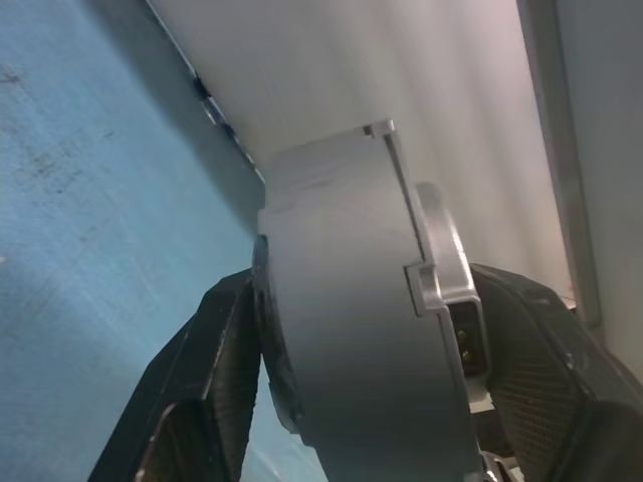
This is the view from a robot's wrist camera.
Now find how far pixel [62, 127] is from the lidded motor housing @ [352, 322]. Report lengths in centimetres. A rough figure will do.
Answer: 23
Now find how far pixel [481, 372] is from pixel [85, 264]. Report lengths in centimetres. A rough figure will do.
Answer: 18
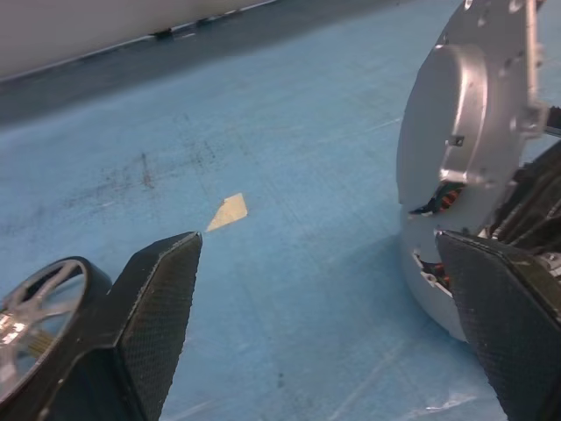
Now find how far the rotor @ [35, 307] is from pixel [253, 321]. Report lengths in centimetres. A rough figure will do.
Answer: 11
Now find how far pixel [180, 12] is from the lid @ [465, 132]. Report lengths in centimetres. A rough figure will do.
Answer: 55
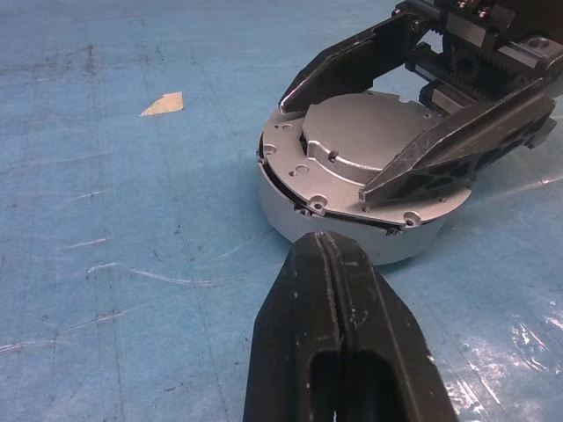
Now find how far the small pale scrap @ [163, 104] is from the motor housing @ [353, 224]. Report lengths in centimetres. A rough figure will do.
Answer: 17
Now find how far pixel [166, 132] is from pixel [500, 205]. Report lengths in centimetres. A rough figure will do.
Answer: 20
